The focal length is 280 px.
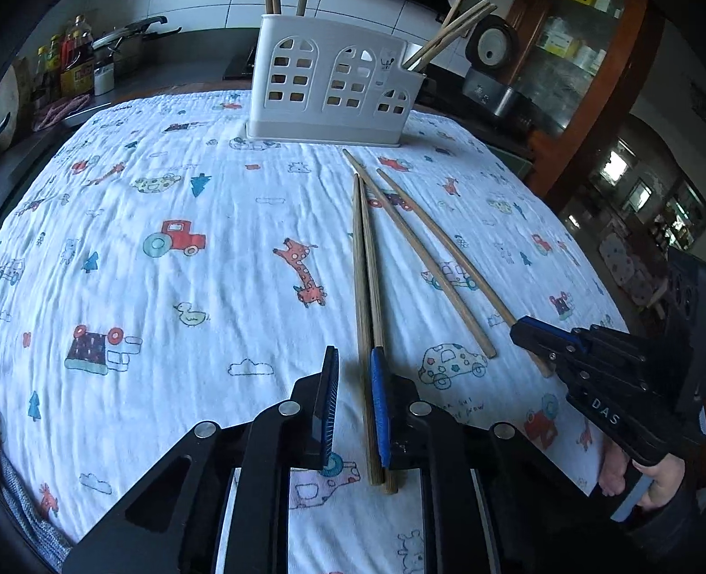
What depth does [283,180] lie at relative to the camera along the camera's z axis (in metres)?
0.21

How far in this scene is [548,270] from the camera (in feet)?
0.82

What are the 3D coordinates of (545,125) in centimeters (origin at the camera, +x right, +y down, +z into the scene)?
(82.9, -69.4, 81.8)

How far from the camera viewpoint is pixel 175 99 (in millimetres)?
301

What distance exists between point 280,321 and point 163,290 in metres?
0.07

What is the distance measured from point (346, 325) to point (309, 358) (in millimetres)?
28

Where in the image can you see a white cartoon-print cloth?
(183, 282)

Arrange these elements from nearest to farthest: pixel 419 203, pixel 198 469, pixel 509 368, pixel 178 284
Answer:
pixel 198 469 → pixel 178 284 → pixel 509 368 → pixel 419 203

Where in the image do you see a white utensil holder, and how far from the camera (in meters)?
[335, 95], 0.235 meters

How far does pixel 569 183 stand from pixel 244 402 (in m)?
1.31

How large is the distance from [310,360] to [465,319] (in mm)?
104

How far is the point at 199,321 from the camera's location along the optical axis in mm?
127

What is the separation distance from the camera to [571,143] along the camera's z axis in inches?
27.37

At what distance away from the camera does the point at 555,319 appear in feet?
0.68

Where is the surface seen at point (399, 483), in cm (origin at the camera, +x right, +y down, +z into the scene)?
(2.2, 9.3, 10.4)

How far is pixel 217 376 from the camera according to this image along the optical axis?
0.376 feet

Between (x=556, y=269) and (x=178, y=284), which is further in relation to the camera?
(x=556, y=269)

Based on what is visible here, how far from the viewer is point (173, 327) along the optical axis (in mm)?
120

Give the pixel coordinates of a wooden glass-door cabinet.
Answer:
(571,72)

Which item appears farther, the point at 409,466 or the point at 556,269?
the point at 556,269
